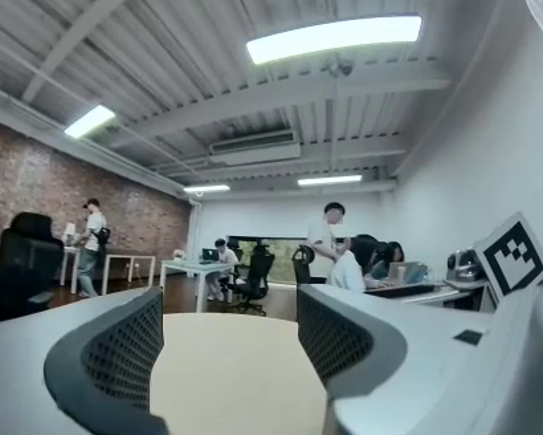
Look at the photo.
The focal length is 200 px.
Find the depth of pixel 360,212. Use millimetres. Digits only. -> 5113
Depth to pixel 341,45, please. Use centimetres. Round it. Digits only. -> 105
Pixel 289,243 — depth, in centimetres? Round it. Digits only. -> 546
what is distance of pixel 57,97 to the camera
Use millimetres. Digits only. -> 1504
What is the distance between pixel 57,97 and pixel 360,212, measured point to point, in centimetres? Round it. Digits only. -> 660
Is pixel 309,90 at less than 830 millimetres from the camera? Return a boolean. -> False
